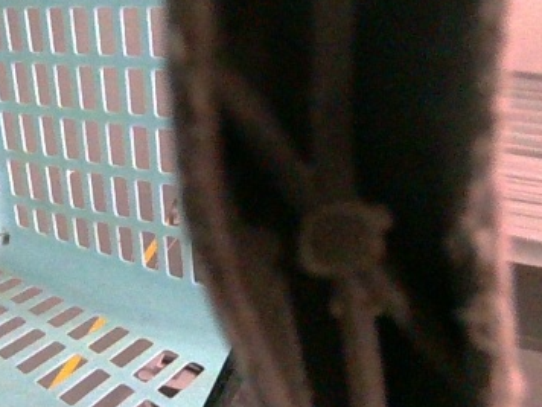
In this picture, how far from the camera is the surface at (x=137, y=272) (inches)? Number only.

11.8

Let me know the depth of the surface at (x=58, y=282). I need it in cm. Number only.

31.9

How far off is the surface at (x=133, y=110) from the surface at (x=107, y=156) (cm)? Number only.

3.1

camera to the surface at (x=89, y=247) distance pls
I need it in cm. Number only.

31.1

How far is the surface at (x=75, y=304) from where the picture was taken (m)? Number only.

0.307

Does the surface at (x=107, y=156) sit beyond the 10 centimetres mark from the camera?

Yes.

